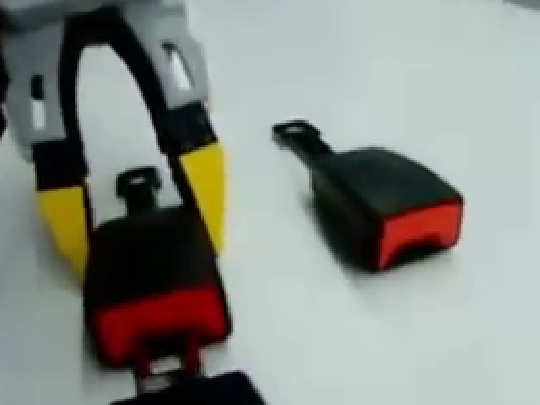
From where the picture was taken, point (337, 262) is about 0.19 metres away.
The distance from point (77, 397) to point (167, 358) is 0.04 metres.
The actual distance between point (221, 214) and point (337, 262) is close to 0.06 metres.
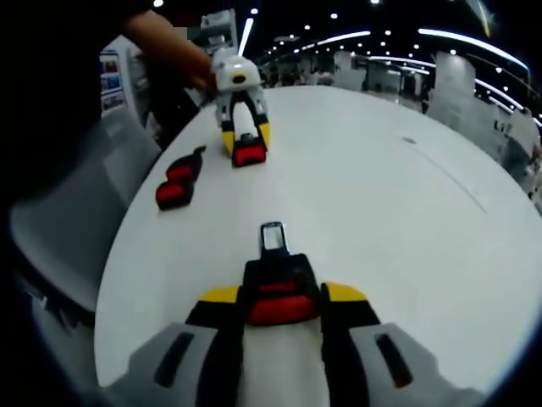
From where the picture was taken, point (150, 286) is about 0.13 metres away.
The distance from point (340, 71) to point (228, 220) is 1.82 metres.
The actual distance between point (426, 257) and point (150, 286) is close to 0.27 metres.
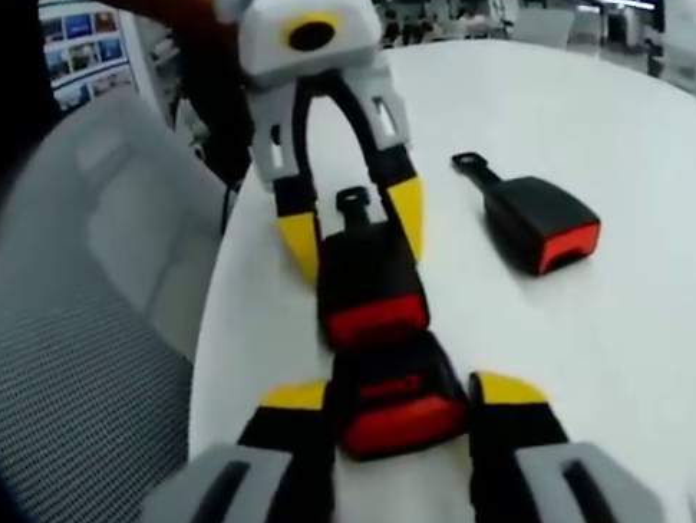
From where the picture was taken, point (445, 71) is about 0.59 metres away.
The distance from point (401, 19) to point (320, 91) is 5.53 metres.
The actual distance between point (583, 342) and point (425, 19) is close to 5.61 metres.
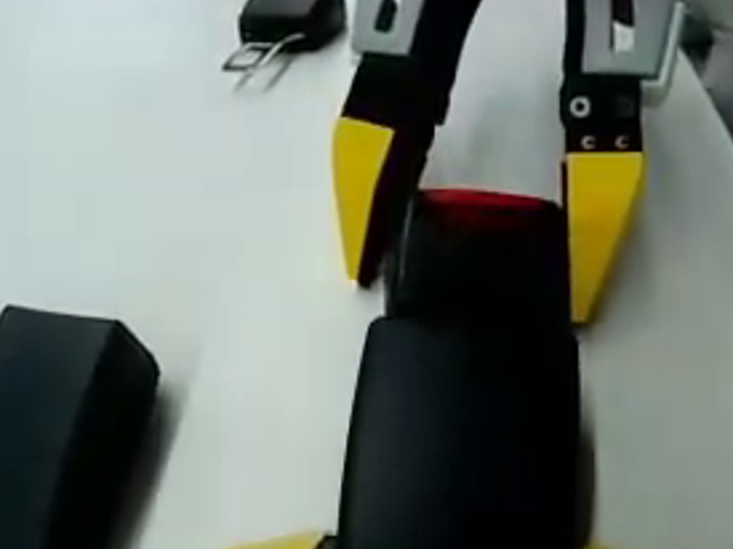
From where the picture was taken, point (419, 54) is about 0.16 metres away.
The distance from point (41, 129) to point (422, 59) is 0.21 metres.
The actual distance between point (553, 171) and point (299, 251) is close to 0.10 metres.
